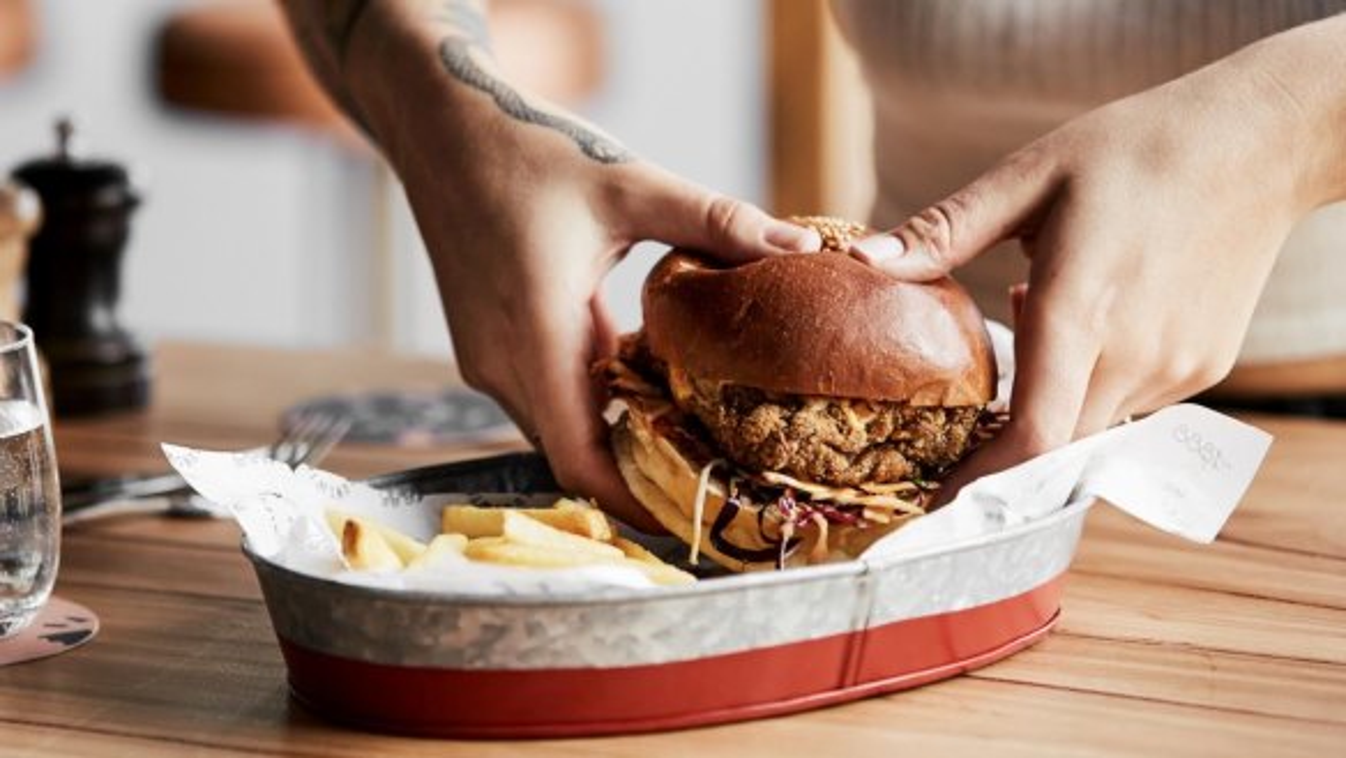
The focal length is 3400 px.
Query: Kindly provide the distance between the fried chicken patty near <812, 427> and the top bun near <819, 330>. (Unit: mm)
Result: 31
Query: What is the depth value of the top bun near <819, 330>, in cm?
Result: 103.2
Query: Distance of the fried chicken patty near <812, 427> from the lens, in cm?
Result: 104.0
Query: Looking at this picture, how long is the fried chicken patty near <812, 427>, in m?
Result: 0.109
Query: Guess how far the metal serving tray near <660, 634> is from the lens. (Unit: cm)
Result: 95.5
